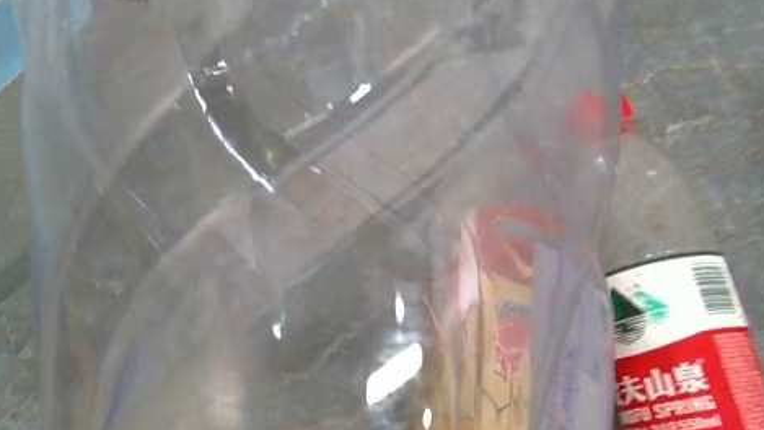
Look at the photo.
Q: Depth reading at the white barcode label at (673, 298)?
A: Around 28.9 cm
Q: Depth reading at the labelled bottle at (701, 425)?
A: Around 27.4 cm
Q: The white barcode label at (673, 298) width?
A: Around 3.8 cm
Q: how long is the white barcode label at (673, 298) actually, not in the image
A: Around 5.6 cm
